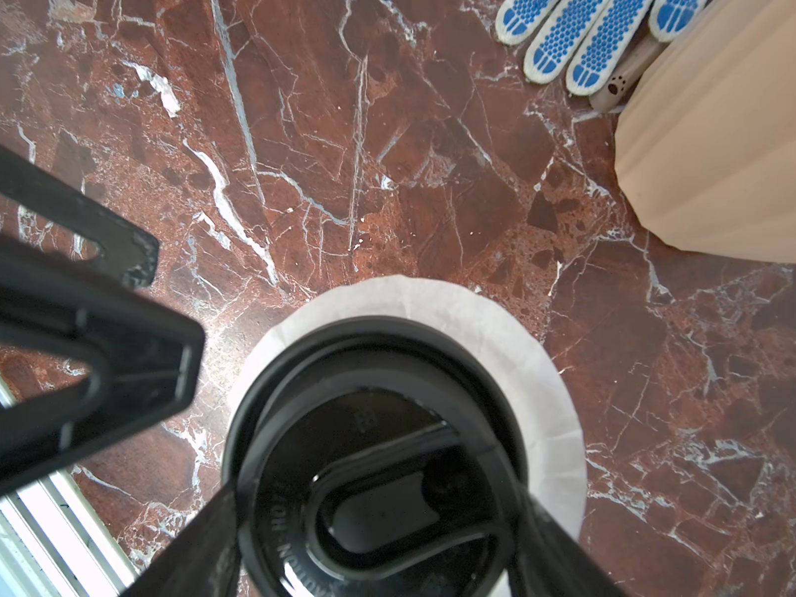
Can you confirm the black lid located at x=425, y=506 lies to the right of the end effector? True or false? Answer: true
